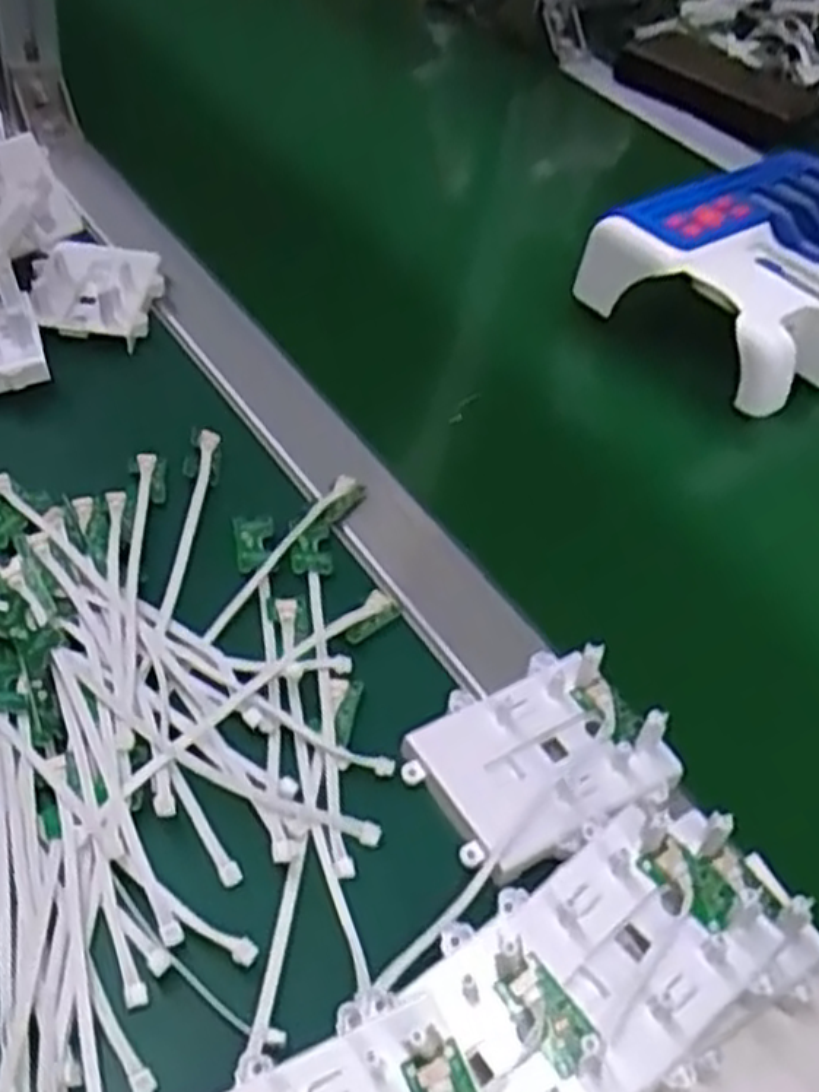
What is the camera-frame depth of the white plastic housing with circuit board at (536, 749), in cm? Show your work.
Edge pixels: (464, 837), (665, 713)
Actual span across the view ≈ 8.3 cm
Span in pixels = √((665 - 464)² + (837 - 713)²) = 236 px
Focal length ≈ 1060 px
Distance from the camera = focal length × actual span / span in pixels = 1060 × 8.3 / 236 = 37.3 cm
